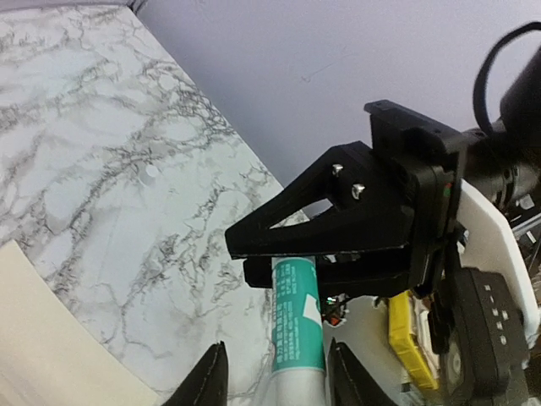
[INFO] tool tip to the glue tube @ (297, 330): 13 millimeters
